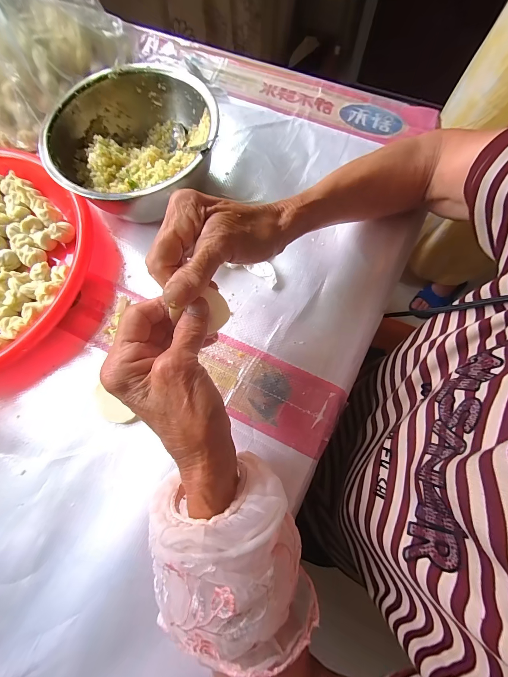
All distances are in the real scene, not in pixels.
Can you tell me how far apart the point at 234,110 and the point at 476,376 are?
44.6 cm

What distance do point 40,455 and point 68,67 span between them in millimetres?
514

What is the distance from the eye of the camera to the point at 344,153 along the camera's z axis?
1.218 feet

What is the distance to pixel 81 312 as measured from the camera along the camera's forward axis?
31.2cm

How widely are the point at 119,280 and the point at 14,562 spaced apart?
290 millimetres

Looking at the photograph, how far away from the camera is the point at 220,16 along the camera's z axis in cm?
97.4

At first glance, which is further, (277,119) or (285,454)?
(277,119)

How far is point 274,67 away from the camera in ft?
1.391

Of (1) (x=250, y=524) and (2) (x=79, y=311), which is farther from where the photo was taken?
(2) (x=79, y=311)

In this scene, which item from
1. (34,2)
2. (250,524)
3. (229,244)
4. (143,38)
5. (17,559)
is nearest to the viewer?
(250,524)

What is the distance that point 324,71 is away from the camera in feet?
5.489

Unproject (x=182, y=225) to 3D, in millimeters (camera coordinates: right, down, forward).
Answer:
(-46, -71, 175)

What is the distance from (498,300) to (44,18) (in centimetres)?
60.3

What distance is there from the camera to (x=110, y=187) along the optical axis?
0.994 ft

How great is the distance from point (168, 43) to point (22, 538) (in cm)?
69.9

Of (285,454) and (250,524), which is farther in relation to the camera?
(285,454)

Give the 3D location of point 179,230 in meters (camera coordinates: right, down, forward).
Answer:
(-0.048, -0.069, 0.176)

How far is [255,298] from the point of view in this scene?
0.309 meters

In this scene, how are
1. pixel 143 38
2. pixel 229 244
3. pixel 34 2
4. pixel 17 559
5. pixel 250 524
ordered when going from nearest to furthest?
pixel 250 524 < pixel 229 244 < pixel 17 559 < pixel 34 2 < pixel 143 38

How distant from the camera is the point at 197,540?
14.6cm

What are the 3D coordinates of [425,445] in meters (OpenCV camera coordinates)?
(0.128, 0.081, 0.207)

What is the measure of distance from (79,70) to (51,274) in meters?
0.326

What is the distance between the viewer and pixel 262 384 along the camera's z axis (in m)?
0.276
